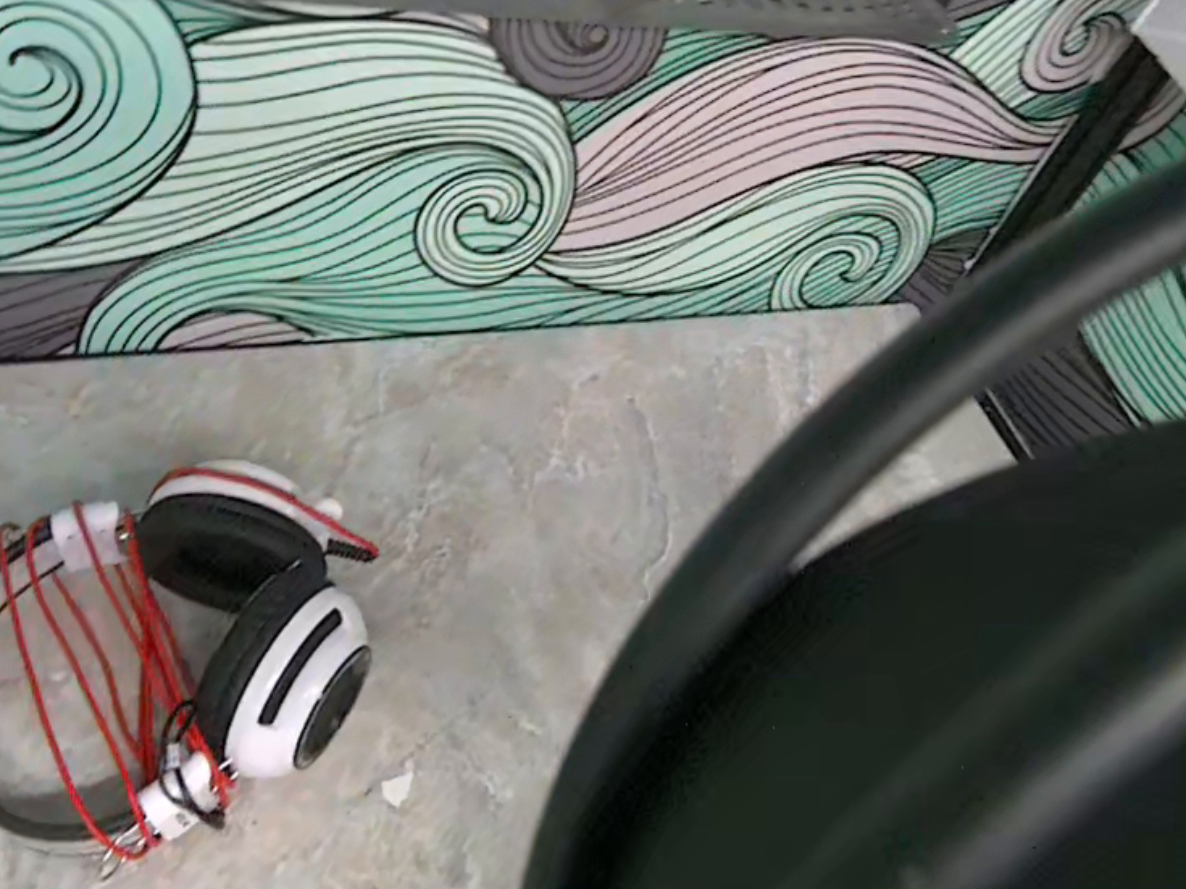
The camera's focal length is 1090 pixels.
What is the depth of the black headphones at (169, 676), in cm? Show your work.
Actual size ≈ 16.3 cm
Endpoints: (80, 504), (226, 784)
Size in the image = √((226 − 80)² + (784 − 504)²) = 316 px
Depth = focal length × actual size / size in the image = 1090 × 16.3 / 316 = 56.2 cm
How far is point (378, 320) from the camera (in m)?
0.804
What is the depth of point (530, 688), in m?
0.654
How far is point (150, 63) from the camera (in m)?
0.615
